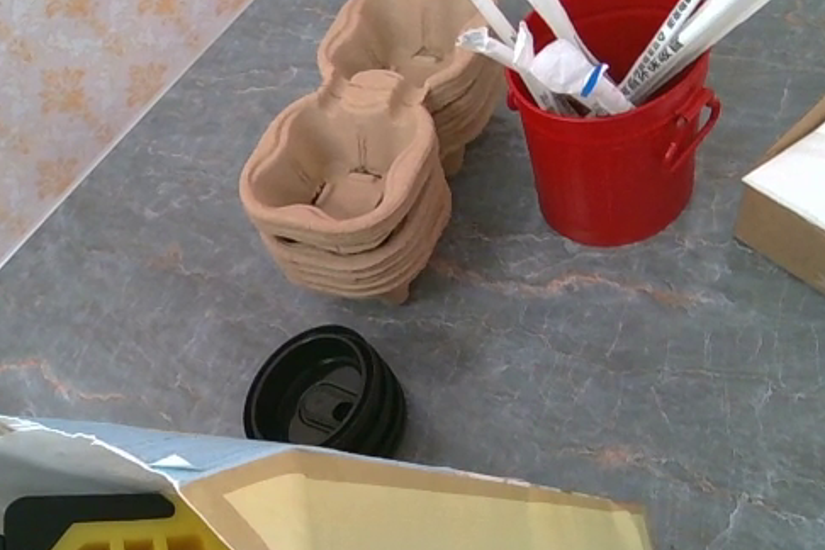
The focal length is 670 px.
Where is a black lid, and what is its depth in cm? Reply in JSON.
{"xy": [325, 391], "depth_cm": 39.8}
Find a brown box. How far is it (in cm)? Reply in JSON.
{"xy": [815, 255], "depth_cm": 32.7}
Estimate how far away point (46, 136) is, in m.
0.698
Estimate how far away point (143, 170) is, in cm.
62.7
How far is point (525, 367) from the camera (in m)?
0.399
